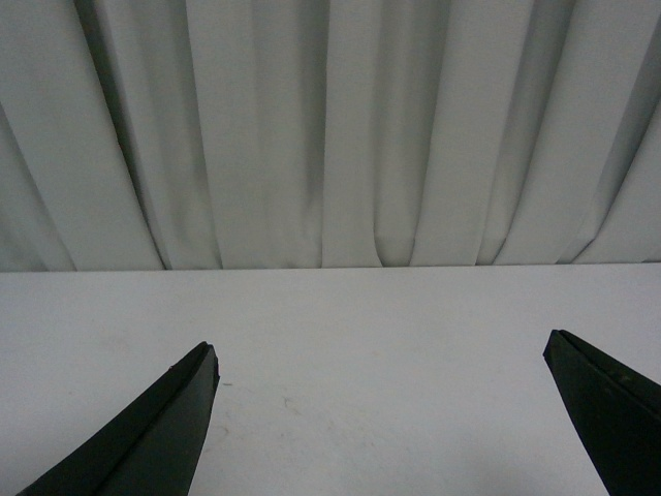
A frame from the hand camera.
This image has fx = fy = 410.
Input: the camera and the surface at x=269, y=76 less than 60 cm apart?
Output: yes
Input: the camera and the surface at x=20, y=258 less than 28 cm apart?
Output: no
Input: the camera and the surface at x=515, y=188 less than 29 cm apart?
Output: no
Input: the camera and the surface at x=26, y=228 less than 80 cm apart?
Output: yes
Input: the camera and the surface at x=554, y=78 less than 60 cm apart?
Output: yes
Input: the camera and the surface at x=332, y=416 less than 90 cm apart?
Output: yes
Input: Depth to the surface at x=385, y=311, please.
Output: roughly 51.9 cm
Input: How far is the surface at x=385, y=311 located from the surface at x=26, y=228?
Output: roughly 49.9 cm
